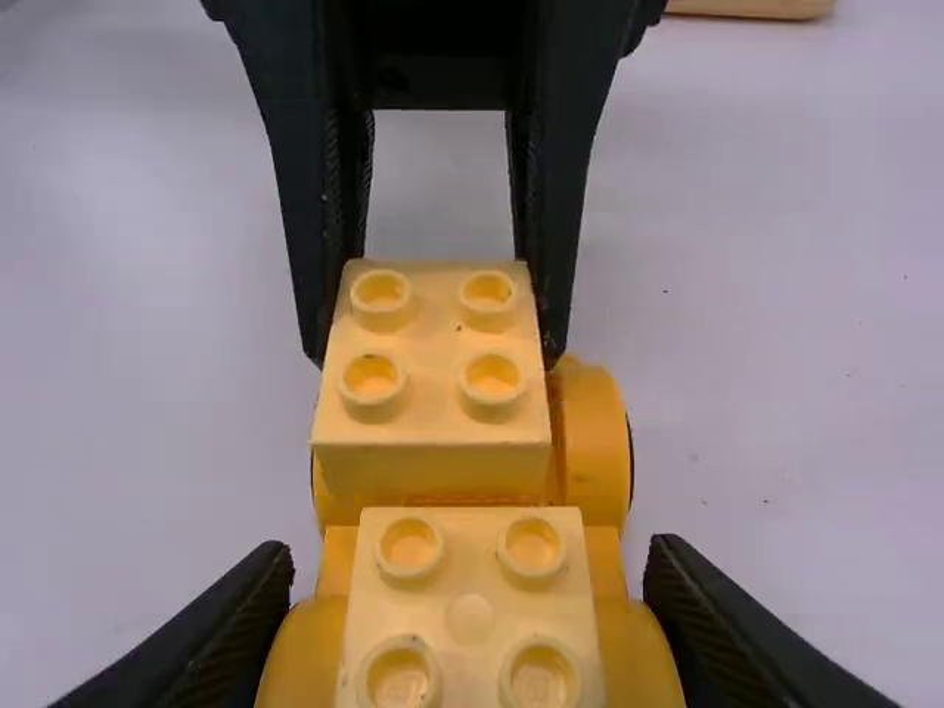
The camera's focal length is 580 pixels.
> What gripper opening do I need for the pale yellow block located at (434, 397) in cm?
approx. 3.2 centimeters
